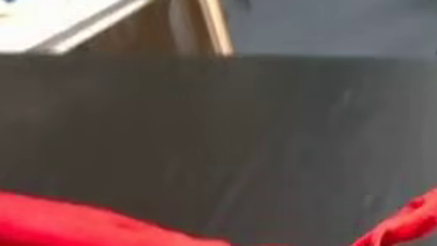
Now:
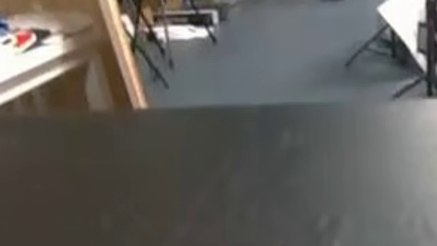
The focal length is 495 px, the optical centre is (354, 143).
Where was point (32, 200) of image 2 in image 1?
[108, 148]
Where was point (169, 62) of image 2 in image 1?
out of view
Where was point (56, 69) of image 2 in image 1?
out of view
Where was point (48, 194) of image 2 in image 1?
[122, 143]
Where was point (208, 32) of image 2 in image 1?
out of view
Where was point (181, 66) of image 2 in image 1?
out of view
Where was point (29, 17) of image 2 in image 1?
out of view
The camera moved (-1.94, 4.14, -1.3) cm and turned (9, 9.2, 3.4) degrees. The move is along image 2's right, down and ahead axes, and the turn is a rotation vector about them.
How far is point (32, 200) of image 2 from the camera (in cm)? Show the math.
Match in image 1: (108, 148)
Lens distortion: small
Corrected for the turn = (108, 148) rotated by (-9, -9.2, -3.4) degrees = (-3, 250)
Disparity in y = 250 - 200 = 50 px
Pixels from centre = 250 - 143 = 107 px
Depth = (focal length × move down - pixels from centre × move ahead) / disparity = (495 × 4.14 - 107 × (-1.3)) / 50 = (2049.3 - (-139.1)) / 50 = 2188.4 / 50 = 43.8 cm
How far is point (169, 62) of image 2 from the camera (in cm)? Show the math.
Match in image 1: out of view, so can't triangulate
Depth ≈ 379.4 cm
